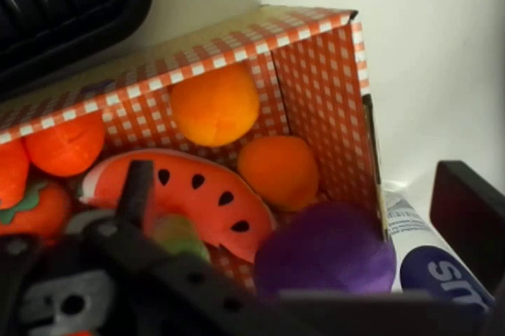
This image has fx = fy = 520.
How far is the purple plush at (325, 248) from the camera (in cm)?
28.9
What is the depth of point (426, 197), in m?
0.454
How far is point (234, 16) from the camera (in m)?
0.342
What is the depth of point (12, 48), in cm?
32.4
